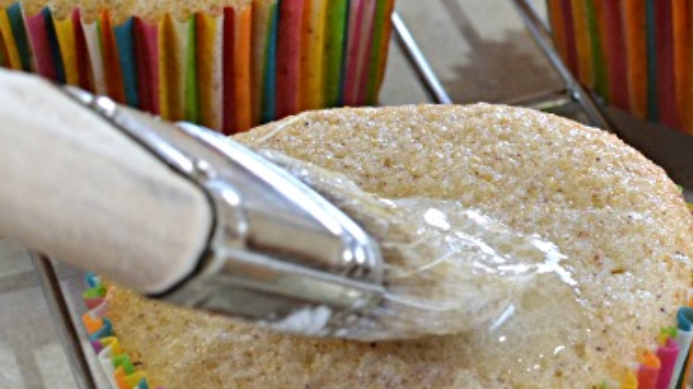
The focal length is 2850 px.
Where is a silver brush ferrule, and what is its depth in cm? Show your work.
Position in the image: (261, 235)
Edge pixels: (71, 90), (358, 321)
Size in the image = √((358 − 71)² + (321 − 90)²) = 368 px
Actual size ≈ 3.6 cm
Distance = focal length × actual size ÷ size in the image = 2850 × 3.6 ÷ 368 = 27.9 cm
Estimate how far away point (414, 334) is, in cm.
30.6
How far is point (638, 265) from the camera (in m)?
0.325
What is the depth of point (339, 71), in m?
0.387
